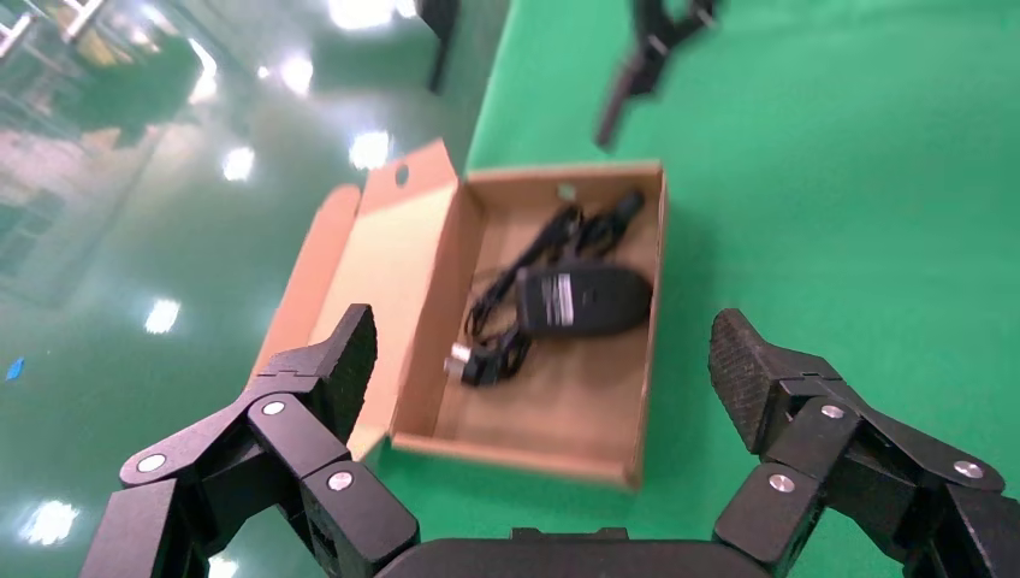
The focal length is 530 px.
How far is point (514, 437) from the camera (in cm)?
39.3
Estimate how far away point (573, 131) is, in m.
0.508
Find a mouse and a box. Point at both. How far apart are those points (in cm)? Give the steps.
Mouse: pixel (582, 299), depth ≈ 37.2 cm
Box: pixel (529, 447), depth ≈ 38.6 cm
Difference in the image plane ≈ 11.5 cm
Depth difference = 38.6 - 37.2 = 1.4 cm
Distance = √(difference in the image plane² + depth difference²) = √(11.5² + 1.4²) = 11.6 cm
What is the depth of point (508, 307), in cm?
43.2
